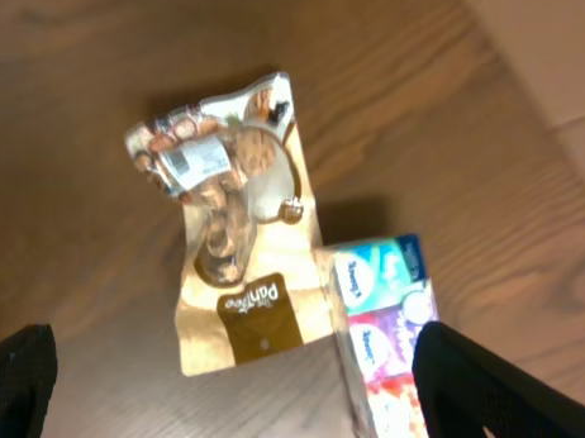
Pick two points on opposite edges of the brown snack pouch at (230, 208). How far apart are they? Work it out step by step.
True span ≈ 23.5 cm
Opposite edges: (204, 100), (267, 355)
Span in pixels = √((267 − 204)² + (355 − 100)²) = 263 px
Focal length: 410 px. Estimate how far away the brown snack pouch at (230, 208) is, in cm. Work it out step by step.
Distance from the camera = focal length × true span ÷ span in pixels = 410 × 23.5 ÷ 263 = 36.6 cm
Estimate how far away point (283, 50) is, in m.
0.396
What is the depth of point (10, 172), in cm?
37.6
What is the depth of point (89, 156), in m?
0.380
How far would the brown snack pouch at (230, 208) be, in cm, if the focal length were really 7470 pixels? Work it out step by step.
Distance from the camera = focal length × true span ÷ span in pixels = 7470 × 23.5 ÷ 263 = 667.5 cm
